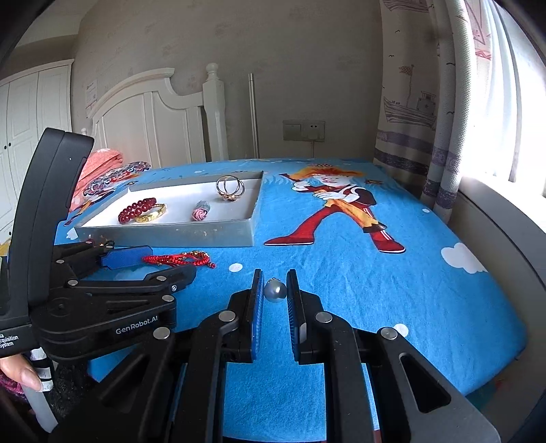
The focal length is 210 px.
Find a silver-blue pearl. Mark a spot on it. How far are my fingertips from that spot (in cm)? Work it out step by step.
Where the fingertips would meet: at (276, 283), depth: about 12.9 cm
Silver-blue pearl: at (275, 292), depth: about 11.1 cm
Ahead = object depth - fingertip depth = 11.1 - 12.9 = -1.8 cm
Right of the fingertips: about -0.1 cm
Down from the fingertips: about 0.0 cm
Straight-line distance = sqrt(ahead^2 + right^2 + down^2) = sqrt((-1.8)^2 + (-0.1)^2 + 0.0^2) = 1.8 cm
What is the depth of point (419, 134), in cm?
39.8
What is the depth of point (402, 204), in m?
0.292
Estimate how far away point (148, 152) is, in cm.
103.1
